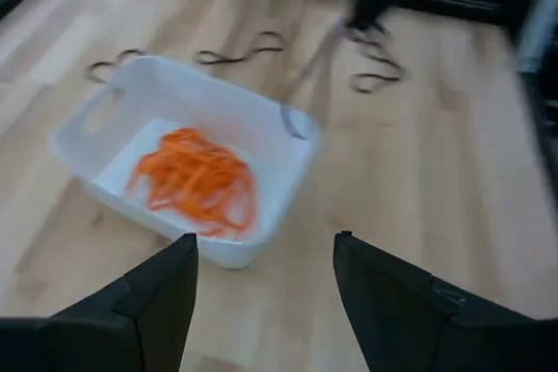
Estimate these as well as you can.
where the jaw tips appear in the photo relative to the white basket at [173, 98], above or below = below
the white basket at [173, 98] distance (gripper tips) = 28.3 centimeters
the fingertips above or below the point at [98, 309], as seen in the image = above
